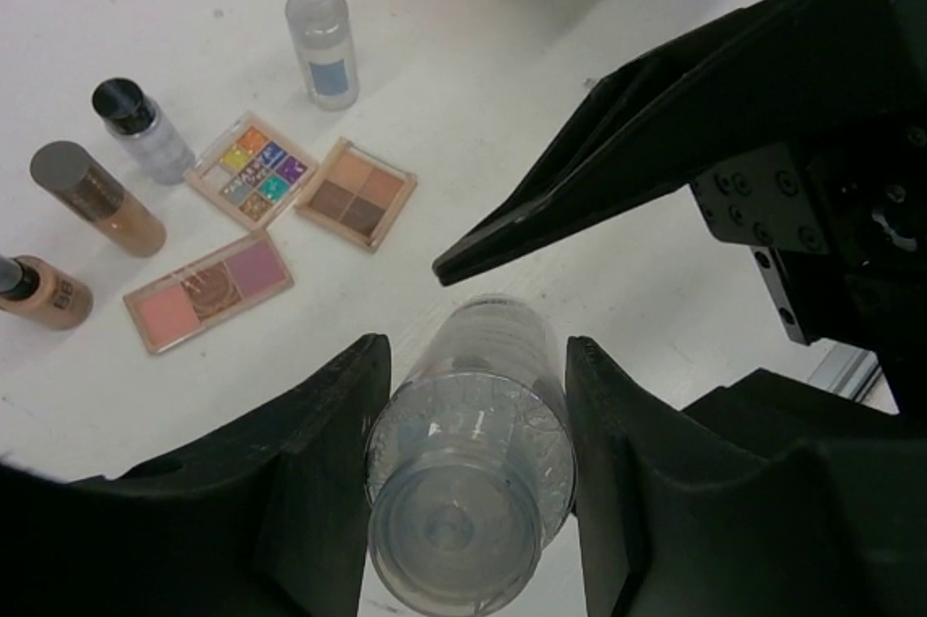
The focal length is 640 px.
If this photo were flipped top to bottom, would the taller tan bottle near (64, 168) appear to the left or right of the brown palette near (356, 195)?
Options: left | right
left
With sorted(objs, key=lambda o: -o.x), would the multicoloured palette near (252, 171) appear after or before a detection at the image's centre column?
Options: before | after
after
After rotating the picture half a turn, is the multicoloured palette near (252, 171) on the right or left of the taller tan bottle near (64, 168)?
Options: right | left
left
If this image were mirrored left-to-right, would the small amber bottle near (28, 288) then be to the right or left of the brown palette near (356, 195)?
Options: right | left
right
